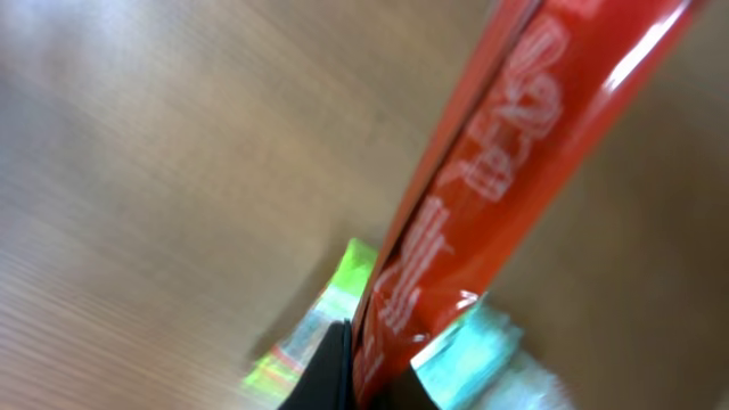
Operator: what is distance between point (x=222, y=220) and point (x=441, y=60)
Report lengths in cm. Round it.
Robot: Roughly 24 cm in a straight line.
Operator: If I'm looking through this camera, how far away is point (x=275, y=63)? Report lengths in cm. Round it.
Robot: Looks like 31 cm.
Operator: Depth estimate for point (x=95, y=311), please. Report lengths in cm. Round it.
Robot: Its depth is about 31 cm.
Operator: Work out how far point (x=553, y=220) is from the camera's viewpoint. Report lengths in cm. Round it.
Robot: It's about 40 cm away.
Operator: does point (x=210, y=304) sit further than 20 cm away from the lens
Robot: Yes.
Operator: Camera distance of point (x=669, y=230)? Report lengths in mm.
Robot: Somewhere near 444 mm.
